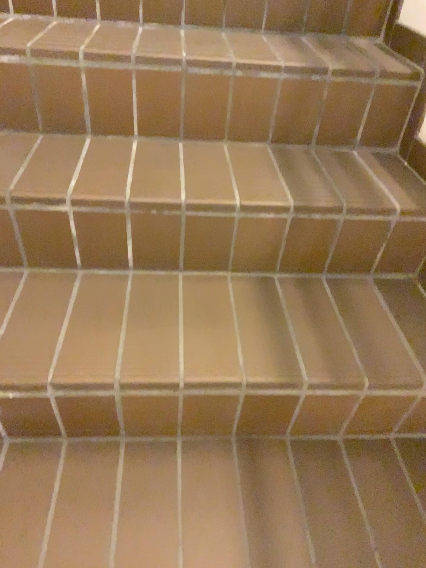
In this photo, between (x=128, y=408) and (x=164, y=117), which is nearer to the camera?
(x=128, y=408)

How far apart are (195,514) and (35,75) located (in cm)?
91

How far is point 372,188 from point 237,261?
0.33 m

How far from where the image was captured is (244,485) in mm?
832

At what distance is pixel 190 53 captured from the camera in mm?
1096

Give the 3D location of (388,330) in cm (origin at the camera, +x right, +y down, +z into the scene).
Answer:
(34, 10, 91)

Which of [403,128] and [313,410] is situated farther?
[403,128]

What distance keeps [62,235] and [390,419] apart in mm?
719

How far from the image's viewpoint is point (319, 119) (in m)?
1.09

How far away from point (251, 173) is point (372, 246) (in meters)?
0.30

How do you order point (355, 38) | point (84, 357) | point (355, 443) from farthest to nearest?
point (355, 38) → point (355, 443) → point (84, 357)

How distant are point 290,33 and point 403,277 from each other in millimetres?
723

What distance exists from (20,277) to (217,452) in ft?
1.72

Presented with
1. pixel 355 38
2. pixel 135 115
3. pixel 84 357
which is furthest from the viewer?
pixel 355 38

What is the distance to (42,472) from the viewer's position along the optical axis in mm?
829

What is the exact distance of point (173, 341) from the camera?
840 millimetres

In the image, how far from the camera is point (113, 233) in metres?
0.92

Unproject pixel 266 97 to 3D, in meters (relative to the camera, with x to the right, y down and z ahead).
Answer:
(0.12, -0.40, 1.04)

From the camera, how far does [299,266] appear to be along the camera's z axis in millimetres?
1021

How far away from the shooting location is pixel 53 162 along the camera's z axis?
0.98m

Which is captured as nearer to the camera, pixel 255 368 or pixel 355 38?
pixel 255 368

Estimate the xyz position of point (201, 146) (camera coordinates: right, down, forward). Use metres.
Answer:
(-0.02, -0.30, 1.09)

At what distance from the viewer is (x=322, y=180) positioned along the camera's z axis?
102cm
